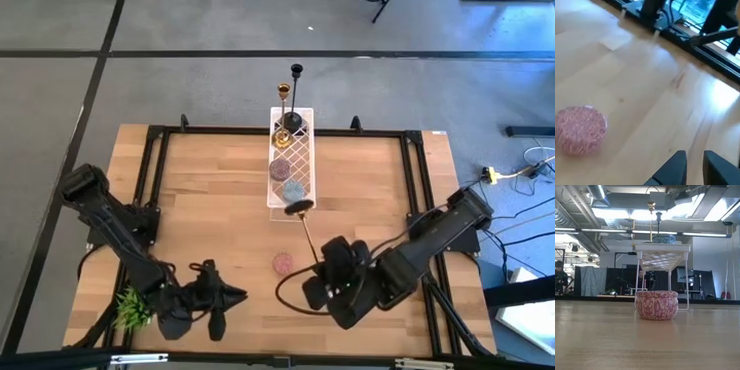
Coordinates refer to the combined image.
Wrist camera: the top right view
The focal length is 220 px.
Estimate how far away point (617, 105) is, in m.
0.369
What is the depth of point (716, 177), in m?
0.080
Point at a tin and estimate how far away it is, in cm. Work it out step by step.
Pixel: (579, 130)
Endpoints: (579, 106), (579, 156)
Size in the image = 156 - 106 = 50 px
Actual size: about 6.4 cm
Depth = focal length * actual size / size in the image = 220 * 6.4 / 50 = 28.2 cm
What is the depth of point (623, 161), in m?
0.303
